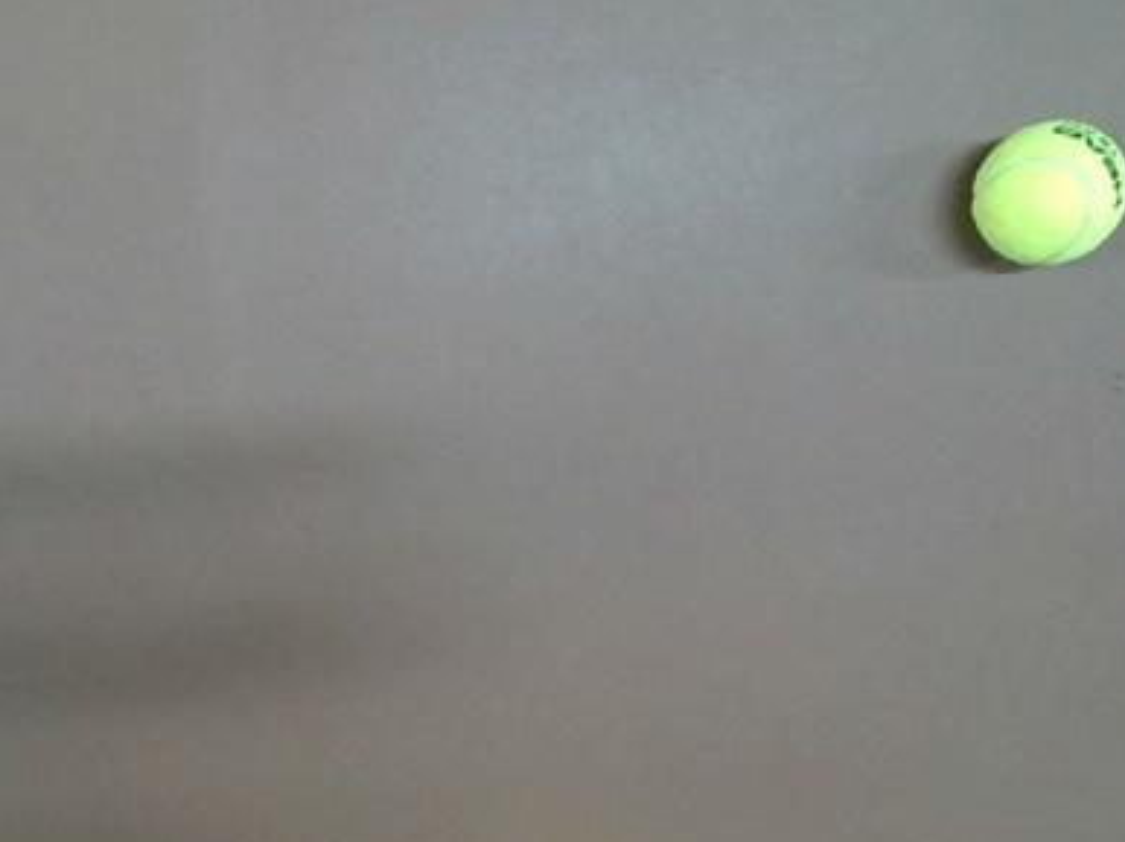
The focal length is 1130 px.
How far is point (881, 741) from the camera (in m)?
0.628
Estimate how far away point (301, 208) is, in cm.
56.4
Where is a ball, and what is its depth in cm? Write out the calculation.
Location: (1053, 187)
Edges: (1002, 144), (1101, 242)
Size in the image = √((1101 - 1002)² + (242 - 144)²) = 139 px
Real size ≈ 6.5 cm
Distance from the camera = focal length × real size / size in the image = 1130 × 6.5 / 139 = 52.8 cm
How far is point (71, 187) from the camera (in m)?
0.562
